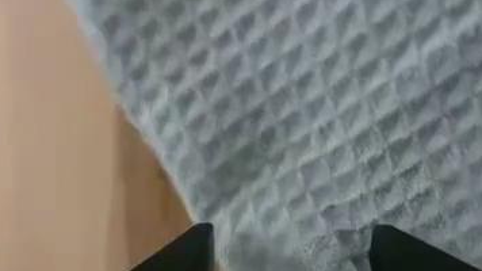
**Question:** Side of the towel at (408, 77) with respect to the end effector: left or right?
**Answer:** right

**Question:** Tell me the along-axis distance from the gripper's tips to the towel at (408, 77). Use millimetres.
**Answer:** about 13 mm

